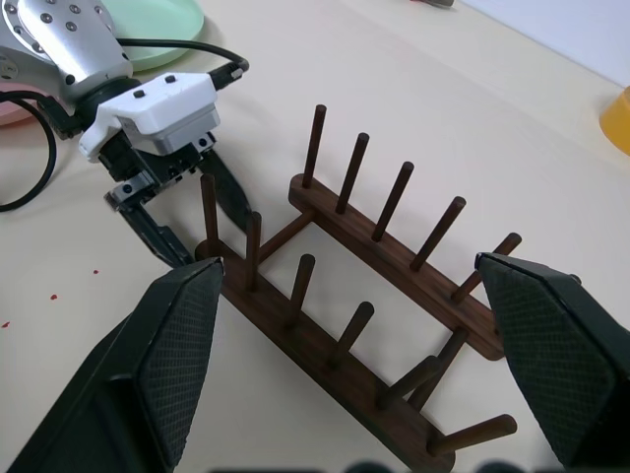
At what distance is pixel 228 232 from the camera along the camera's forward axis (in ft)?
0.97

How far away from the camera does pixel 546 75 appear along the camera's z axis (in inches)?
19.93

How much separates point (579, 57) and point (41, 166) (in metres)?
0.65

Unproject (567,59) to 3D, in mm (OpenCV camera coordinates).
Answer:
(361, -249, 539)

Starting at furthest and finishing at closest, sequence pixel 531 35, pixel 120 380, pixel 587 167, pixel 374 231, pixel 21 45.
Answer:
pixel 531 35 > pixel 587 167 > pixel 374 231 > pixel 21 45 > pixel 120 380

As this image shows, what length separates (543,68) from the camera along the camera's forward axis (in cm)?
51.6

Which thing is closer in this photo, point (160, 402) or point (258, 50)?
point (160, 402)

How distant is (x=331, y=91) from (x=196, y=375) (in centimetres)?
37.7

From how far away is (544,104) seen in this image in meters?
0.46

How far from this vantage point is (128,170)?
23.4 cm

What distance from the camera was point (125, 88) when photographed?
0.23 meters

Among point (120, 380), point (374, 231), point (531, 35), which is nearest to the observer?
point (120, 380)

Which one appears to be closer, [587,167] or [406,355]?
[406,355]

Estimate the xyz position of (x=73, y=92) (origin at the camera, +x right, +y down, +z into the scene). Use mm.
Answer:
(-136, -83, 221)

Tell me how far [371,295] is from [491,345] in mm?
88

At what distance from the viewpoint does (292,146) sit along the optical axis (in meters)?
0.35

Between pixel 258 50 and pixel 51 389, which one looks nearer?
pixel 51 389

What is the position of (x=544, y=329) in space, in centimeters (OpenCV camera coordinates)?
(4.6, 1.8, 7.6)

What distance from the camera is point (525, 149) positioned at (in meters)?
0.41

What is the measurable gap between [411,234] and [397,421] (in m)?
0.15

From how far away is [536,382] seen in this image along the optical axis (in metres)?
0.08

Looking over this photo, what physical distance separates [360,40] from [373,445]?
0.44 metres

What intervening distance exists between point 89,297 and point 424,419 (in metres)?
0.23
